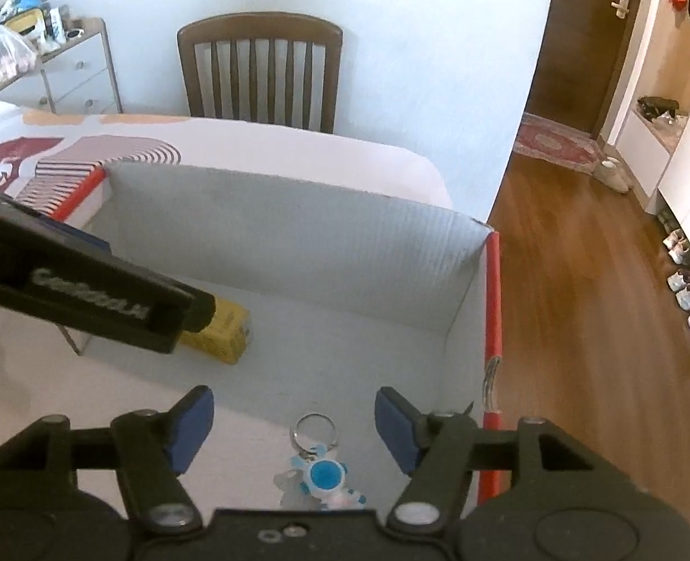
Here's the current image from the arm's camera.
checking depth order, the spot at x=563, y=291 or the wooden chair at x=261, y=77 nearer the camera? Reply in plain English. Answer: Of the spot at x=563, y=291 and the wooden chair at x=261, y=77, the camera is closer to the wooden chair at x=261, y=77.
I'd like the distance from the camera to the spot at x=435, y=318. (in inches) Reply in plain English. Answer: The camera is separated from the spot at x=435, y=318 by 11.9 in.
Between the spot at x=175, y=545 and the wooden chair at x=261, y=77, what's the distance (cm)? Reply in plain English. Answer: The segment joining the spot at x=175, y=545 and the wooden chair at x=261, y=77 has a length of 122.7 cm.
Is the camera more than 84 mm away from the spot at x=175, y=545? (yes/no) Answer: no
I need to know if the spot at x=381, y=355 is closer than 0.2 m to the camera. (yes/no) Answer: no
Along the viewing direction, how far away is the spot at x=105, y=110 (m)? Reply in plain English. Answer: The spot at x=105, y=110 appears at a camera distance of 1.118 m.
